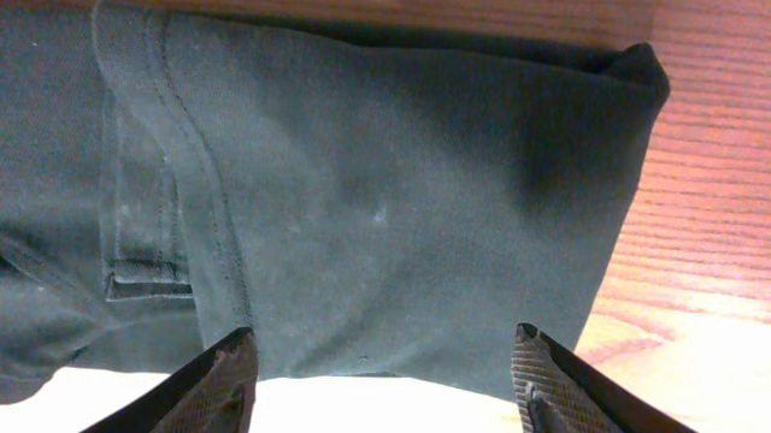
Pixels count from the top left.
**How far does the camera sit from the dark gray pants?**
15.1 cm

